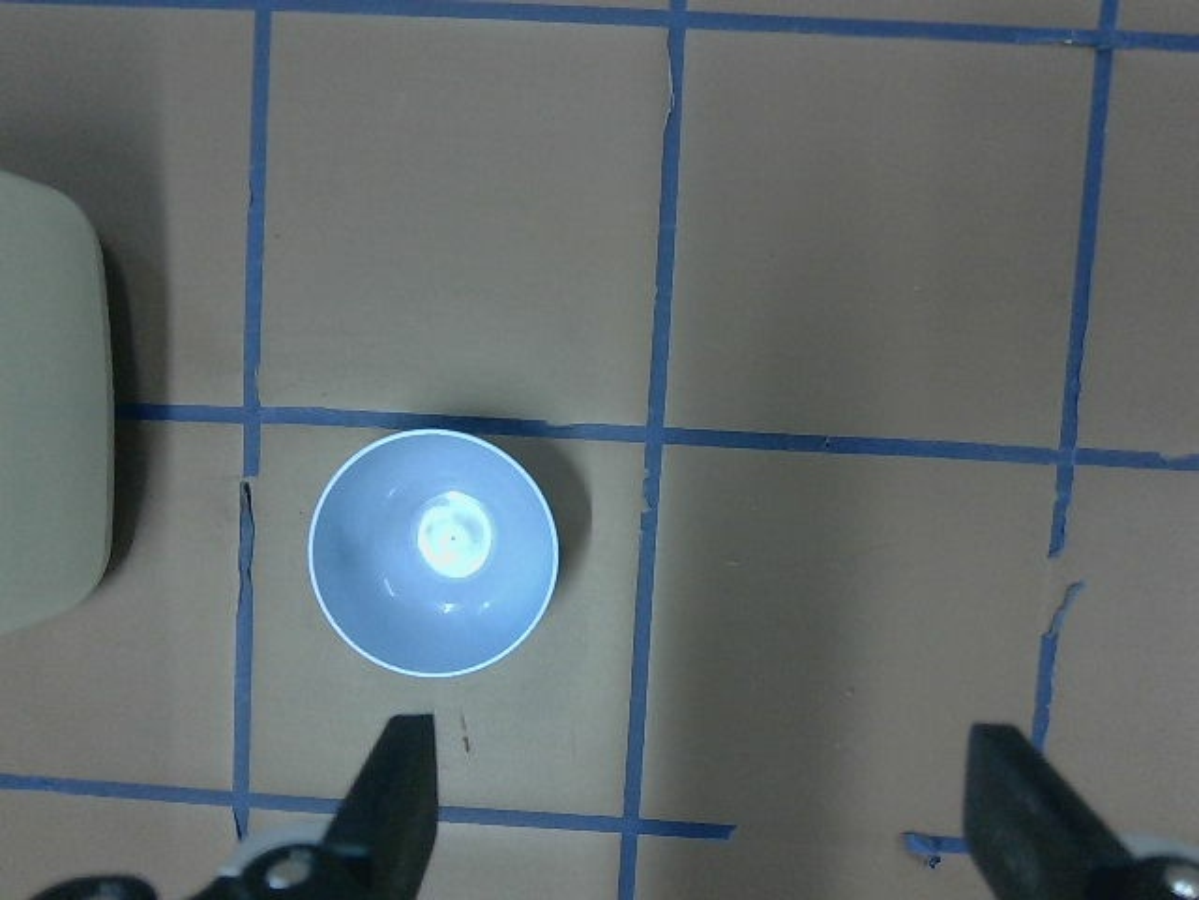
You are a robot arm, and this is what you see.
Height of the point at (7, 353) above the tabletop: 10.0 cm
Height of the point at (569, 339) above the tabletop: 0.0 cm
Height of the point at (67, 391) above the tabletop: 5.8 cm
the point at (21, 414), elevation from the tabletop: 9.2 cm
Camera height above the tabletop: 51.5 cm
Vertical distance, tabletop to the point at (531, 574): 2.4 cm
